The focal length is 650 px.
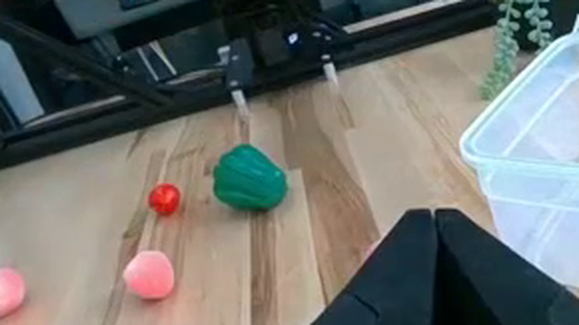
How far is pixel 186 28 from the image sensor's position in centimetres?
115.8

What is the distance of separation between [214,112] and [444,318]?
656 millimetres

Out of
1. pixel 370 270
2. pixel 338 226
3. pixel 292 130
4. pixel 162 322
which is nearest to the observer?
pixel 370 270

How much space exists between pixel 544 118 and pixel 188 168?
1.121ft

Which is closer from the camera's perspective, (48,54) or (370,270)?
(370,270)

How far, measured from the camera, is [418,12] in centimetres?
78.6

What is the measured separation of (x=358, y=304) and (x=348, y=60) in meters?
0.690

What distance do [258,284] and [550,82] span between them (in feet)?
0.730

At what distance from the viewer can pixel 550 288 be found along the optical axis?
7.3cm

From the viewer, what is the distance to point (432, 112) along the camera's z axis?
22.26 inches

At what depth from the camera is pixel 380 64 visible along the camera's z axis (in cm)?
72.0

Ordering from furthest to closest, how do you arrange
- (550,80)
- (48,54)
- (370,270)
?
1. (48,54)
2. (550,80)
3. (370,270)

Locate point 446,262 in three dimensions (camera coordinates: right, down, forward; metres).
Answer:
(0.021, 0.013, 0.085)

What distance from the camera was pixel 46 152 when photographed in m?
0.769

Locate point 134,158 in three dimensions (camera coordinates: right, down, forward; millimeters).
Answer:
(-152, -5, 678)

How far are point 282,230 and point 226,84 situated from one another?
310 mm

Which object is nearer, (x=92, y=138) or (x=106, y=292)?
(x=106, y=292)

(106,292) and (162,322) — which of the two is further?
(106,292)

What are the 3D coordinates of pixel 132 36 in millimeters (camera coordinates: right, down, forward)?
(-260, -214, 1129)

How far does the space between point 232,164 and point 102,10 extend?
79.3cm

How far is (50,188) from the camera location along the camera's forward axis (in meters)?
0.674

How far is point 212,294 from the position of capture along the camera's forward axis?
0.425m

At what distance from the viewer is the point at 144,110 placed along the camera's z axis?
2.482ft
